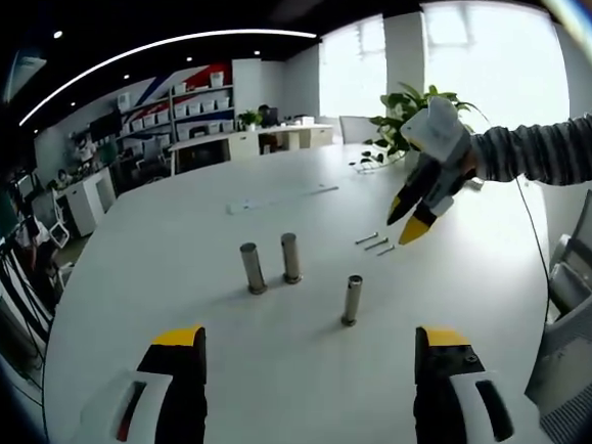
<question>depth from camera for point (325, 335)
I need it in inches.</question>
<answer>7.9 in.</answer>
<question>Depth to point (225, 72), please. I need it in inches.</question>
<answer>It's roughly 170.8 in from the lens.</answer>
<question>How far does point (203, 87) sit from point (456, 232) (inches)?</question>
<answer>I'd say 217.5 in.</answer>
